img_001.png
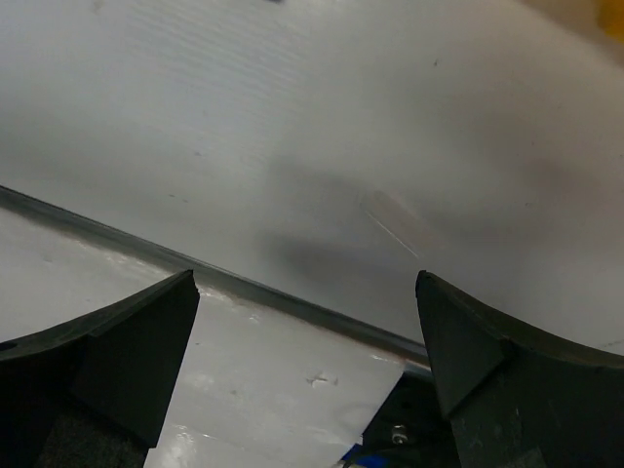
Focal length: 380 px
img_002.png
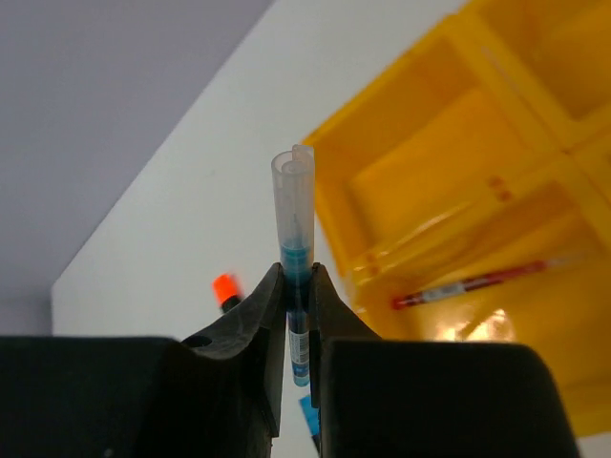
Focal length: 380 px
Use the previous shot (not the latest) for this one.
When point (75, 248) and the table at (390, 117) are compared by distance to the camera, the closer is the table at (390, 117).
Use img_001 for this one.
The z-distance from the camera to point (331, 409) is 9.7 in.
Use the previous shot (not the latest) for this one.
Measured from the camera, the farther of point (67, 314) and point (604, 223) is point (67, 314).
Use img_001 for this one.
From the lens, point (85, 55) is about 6.7 in away.
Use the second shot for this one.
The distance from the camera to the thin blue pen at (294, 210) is 4.4 in.
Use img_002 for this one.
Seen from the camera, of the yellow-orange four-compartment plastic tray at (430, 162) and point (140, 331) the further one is point (140, 331).
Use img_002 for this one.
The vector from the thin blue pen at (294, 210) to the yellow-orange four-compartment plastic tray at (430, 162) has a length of 9.0 in.
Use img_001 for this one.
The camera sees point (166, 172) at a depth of 7.5 in.
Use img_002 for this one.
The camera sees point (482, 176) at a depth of 11.1 in.
